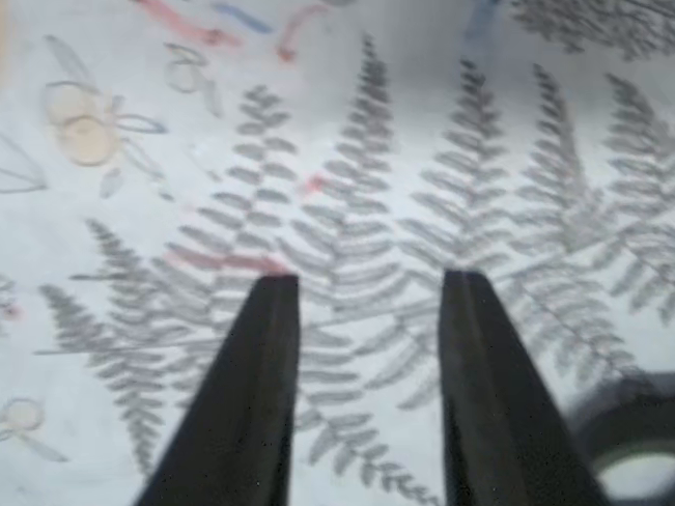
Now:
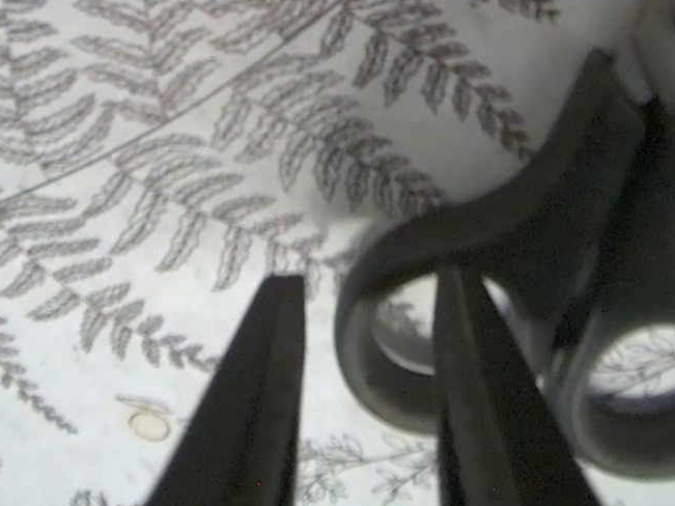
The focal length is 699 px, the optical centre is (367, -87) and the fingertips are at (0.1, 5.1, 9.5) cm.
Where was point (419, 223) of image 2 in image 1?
[631, 408]
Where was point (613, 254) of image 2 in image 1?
out of view
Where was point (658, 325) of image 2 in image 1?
out of view
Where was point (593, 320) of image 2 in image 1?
out of view
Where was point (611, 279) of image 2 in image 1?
out of view
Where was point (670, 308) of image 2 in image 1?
out of view
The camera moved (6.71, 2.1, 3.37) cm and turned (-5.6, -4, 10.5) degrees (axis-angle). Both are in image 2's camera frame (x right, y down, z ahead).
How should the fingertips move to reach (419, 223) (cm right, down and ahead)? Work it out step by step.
Match in image 1: (631, 408)
Lens distortion: small
Corrected for the turn = (631, 408) rotated by (5.6, 4, -10.5) degrees = (749, 268)
Parallax in x = 749 - 419 = 330 px
Pixels from centre = 749 - 367 = 382 px
Depth = (focal length * move right - pixels from centre * move ahead) / parallax = (699 * 6.71 - 382 * 3.37) / 330 = (4690.29 - 1287.34) / 330 = 3402.95 / 330 = 10.3 cm
Right of the camera: about 0.8 cm
Down from the camera: about 4.3 cm
Offset = (right, down, depth) - fingertips = (0.8, 4.3, 10.3) - (0.1, 5.1, 9.5) = (0.7, -0.8, 0.8) cm
Between the fingers? maybe
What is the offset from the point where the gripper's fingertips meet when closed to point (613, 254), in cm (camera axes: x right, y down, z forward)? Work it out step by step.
Match in image 1: out of view, so can't triangulate
Depth: about 9.7 cm
Right of the camera: about 3.4 cm
Down from the camera: about 4.4 cm
Offset = (right, down, depth) - fingertips = (3.4, 4.4, 9.7) - (0.1, 5.1, 9.5) = (3.3, -0.7, 0.2) cm
Between the fingers? maybe
